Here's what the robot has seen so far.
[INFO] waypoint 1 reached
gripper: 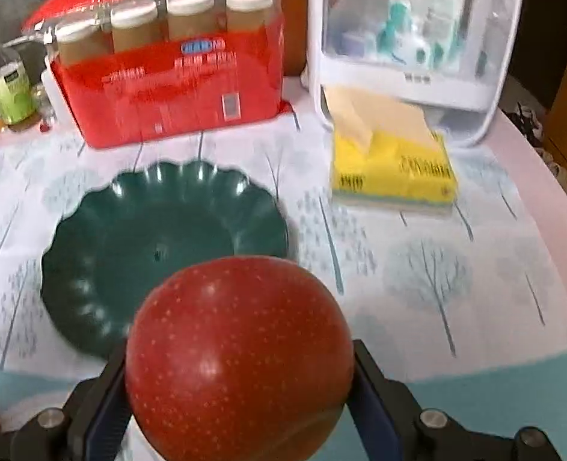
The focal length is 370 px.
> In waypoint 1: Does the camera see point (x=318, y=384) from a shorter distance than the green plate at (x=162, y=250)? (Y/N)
Y
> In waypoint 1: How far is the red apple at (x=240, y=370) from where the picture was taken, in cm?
7.5 centimeters
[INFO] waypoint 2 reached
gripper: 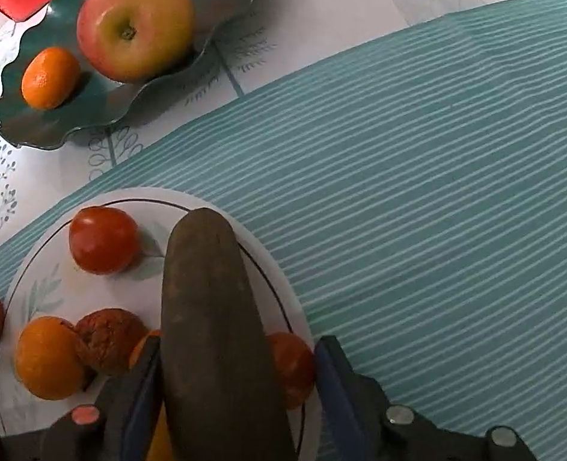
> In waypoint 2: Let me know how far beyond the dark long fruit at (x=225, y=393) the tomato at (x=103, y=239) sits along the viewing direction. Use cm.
5.8 centimeters
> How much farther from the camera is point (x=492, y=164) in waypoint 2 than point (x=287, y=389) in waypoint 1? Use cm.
6.2 centimeters
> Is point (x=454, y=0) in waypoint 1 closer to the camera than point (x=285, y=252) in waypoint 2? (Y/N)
N
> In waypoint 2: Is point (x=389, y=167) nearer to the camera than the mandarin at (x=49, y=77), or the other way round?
point (x=389, y=167)
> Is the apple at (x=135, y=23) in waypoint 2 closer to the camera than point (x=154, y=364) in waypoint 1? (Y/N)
N
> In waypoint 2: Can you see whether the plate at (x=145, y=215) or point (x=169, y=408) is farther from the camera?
the plate at (x=145, y=215)
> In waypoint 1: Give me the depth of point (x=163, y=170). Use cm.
39.9 centimeters
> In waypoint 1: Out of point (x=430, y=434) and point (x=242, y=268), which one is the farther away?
point (x=242, y=268)
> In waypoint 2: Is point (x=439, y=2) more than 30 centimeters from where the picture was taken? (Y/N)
N
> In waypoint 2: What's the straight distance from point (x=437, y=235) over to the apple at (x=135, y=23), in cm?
17.1 centimeters
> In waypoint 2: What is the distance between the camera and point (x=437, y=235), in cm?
13.7 centimeters
